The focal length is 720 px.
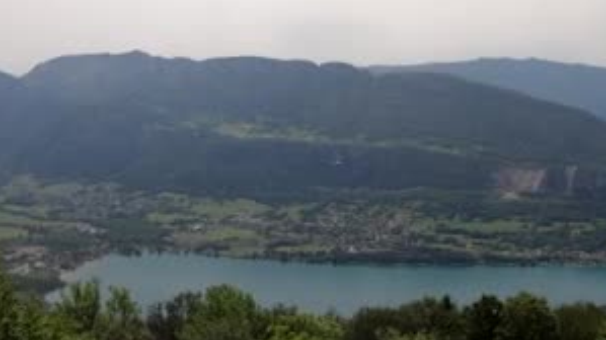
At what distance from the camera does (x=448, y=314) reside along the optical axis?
154 ft

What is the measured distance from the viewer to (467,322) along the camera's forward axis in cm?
4505

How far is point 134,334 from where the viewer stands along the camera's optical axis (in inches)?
1481

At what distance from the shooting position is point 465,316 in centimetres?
4560

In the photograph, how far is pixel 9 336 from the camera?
1504 cm

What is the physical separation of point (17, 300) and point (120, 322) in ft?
73.3

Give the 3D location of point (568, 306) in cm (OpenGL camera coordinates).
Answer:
(1804, -930, -4770)

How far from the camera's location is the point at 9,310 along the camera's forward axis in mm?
15748

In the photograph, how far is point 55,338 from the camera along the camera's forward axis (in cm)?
1909

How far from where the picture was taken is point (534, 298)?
43523 millimetres

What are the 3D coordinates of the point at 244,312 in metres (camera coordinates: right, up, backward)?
(-3.20, -8.22, -43.52)

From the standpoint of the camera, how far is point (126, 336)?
34.6m

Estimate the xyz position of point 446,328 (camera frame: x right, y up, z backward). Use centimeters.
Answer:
(924, -1006, -4579)
